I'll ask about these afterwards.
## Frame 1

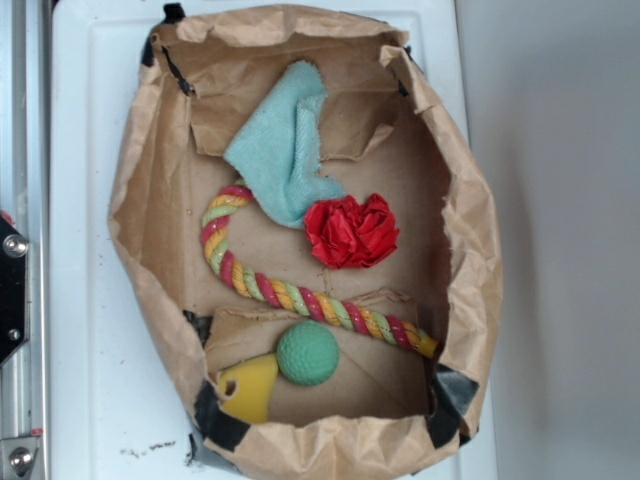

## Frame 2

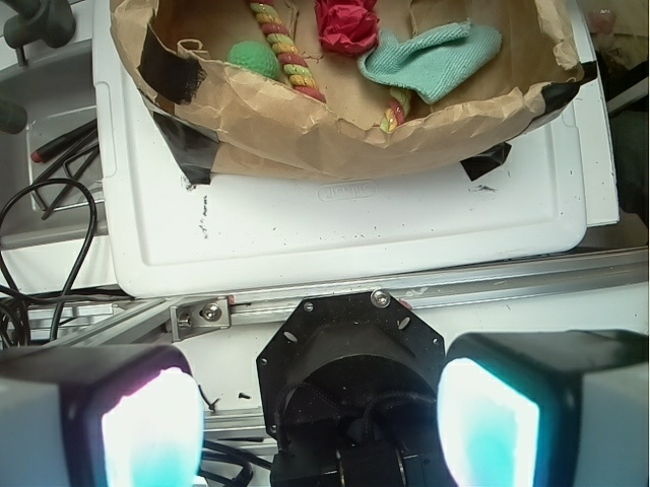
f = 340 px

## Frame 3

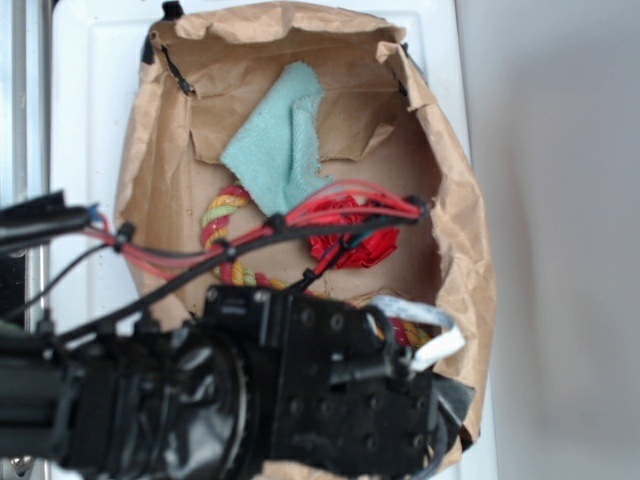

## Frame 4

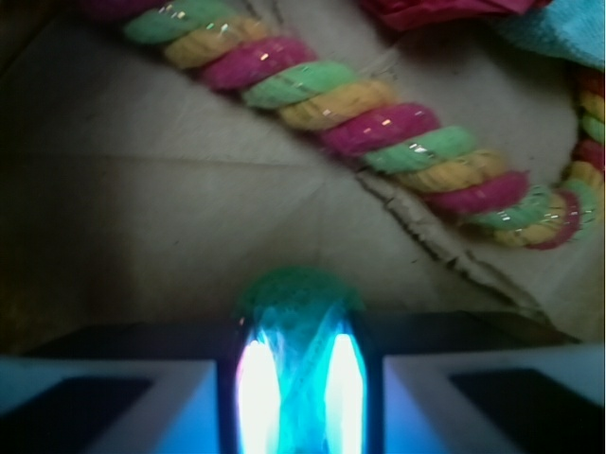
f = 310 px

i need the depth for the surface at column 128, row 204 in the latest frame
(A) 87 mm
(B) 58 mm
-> A
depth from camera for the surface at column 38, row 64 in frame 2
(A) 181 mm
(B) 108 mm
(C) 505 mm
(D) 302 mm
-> D
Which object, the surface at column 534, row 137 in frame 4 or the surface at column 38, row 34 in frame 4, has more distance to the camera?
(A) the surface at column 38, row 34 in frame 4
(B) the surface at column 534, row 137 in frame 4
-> B
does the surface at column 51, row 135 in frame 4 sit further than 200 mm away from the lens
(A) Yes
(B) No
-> B
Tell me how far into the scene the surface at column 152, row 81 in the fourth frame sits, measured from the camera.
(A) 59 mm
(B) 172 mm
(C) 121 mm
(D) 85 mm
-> D
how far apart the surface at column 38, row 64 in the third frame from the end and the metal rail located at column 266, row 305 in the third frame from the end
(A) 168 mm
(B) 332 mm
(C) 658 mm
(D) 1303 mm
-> B
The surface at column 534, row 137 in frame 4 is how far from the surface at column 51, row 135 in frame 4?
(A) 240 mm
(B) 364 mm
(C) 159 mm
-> C
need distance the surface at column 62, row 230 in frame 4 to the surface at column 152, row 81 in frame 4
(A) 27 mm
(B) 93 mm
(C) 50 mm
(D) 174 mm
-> C
